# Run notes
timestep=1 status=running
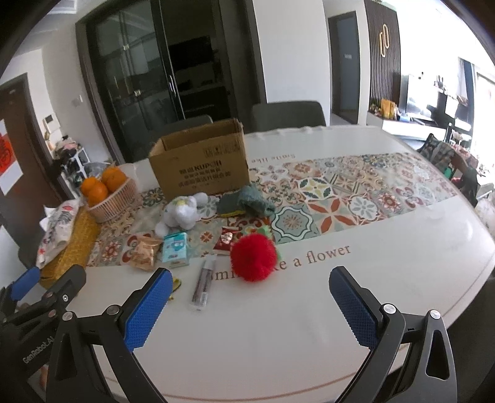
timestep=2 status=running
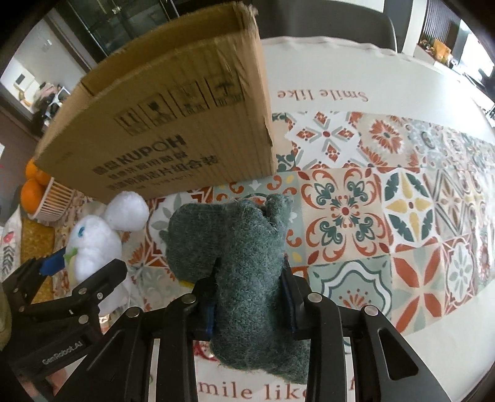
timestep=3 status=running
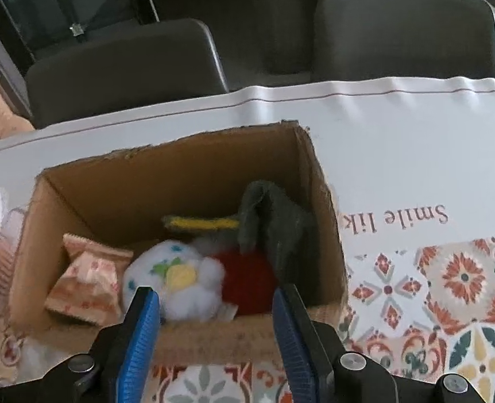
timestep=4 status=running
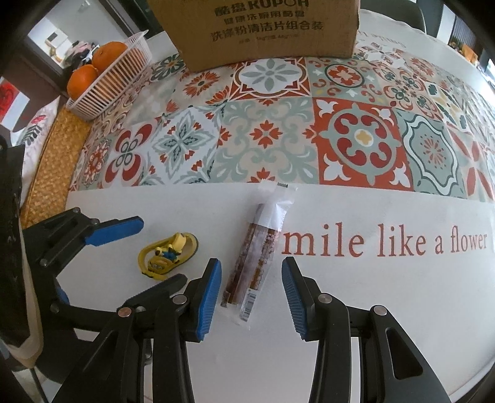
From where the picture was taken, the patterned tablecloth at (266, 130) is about 165 millimetres away.
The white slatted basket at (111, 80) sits 222 millimetres from the camera.
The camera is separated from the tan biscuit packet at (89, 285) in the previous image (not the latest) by 263 millimetres.
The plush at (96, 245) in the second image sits 113 millimetres from the camera.
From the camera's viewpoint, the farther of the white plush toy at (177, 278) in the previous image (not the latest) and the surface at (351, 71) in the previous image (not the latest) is the surface at (351, 71) in the previous image (not the latest).
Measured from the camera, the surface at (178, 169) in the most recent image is 176 millimetres away.
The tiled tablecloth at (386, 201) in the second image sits 170 millimetres from the camera.
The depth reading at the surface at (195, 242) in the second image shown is 126 millimetres.
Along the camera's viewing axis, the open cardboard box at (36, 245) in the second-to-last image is 255 millimetres out.
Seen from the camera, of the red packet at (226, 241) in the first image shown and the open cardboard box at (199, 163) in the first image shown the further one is the open cardboard box.
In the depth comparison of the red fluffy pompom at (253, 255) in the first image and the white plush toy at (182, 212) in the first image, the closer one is the red fluffy pompom.
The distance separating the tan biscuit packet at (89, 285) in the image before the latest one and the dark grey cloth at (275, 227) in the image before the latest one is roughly 159 millimetres.
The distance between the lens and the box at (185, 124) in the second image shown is 108 millimetres.
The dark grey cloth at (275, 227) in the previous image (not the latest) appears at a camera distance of 274 millimetres.
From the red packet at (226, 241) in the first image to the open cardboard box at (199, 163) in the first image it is 193 millimetres.
